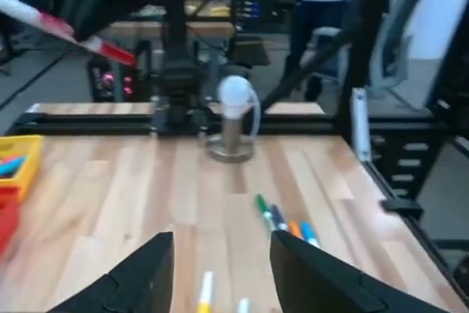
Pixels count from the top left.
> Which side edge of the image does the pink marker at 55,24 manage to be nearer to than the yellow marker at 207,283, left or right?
Left
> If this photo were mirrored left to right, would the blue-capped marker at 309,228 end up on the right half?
No
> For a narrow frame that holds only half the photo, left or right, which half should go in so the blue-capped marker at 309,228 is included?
Right
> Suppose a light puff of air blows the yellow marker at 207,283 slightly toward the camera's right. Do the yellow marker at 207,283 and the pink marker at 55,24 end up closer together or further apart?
Further apart
